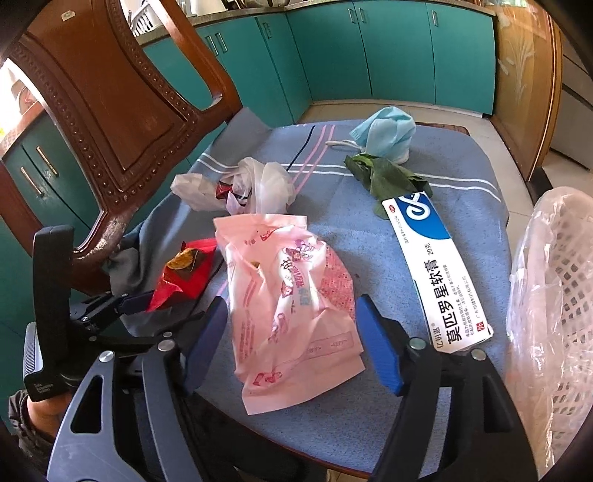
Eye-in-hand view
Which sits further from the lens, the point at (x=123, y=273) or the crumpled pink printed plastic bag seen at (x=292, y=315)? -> The point at (x=123, y=273).
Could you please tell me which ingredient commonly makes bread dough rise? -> Yeast
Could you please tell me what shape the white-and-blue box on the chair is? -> It is a long, narrow rectangular box.
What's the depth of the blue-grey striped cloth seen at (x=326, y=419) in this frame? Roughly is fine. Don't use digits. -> Eleven centimetres.
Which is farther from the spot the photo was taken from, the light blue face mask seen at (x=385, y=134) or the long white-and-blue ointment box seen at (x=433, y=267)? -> The light blue face mask.
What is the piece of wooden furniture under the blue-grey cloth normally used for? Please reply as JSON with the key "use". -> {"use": "sitting on"}
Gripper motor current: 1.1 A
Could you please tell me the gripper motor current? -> 1.1 A
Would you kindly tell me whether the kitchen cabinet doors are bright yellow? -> No, they are teal green.
